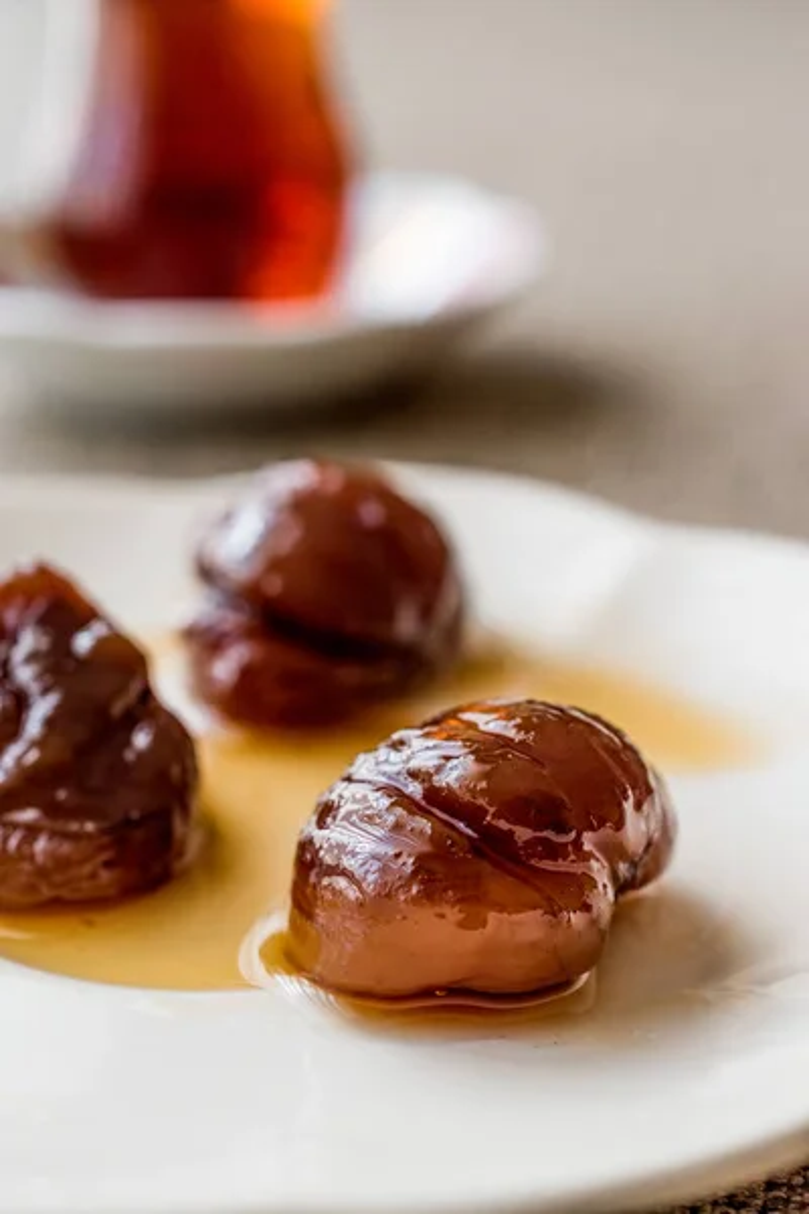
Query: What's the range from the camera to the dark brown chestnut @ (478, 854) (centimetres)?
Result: approx. 24.0 centimetres
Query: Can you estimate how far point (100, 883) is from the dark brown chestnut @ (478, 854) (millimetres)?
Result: approx. 38 millimetres
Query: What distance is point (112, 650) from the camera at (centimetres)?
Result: approx. 27.4 centimetres
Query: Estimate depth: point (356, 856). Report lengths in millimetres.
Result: approx. 243 millimetres
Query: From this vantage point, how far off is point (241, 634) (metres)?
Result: approx. 0.308 metres
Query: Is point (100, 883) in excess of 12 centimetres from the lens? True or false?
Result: true
